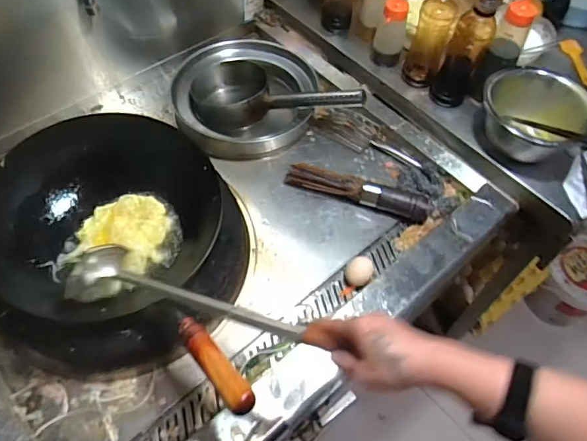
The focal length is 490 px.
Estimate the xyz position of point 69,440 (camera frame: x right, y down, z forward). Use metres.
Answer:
(-0.318, 0.309, 0.699)

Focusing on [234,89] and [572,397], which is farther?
[234,89]

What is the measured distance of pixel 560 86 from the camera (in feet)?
2.722

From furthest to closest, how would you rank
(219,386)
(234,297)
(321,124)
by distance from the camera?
1. (321,124)
2. (234,297)
3. (219,386)

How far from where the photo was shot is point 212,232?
778 mm

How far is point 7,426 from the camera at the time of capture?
2.196 feet

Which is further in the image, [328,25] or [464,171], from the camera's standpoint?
[328,25]

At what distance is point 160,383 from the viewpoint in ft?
2.435

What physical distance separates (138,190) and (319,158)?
14.14 inches

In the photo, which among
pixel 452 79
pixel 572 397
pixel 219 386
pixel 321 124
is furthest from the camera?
pixel 321 124

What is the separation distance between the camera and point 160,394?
0.735m

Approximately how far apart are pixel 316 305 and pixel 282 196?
22.3cm

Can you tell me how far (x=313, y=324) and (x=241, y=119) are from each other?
1.921 ft

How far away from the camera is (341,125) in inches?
39.40

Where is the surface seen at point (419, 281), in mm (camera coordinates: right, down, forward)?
(206, 99, 800)

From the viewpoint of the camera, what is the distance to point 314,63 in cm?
112.0

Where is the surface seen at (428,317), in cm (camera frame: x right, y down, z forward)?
(38.0, 27.3, 138.8)

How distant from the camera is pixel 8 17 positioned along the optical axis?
41.96 inches

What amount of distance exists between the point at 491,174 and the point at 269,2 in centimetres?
64.9

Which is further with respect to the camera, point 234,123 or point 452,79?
point 234,123

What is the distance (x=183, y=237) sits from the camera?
0.814m

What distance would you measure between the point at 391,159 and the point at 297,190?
0.200 metres

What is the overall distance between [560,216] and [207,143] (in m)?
0.661
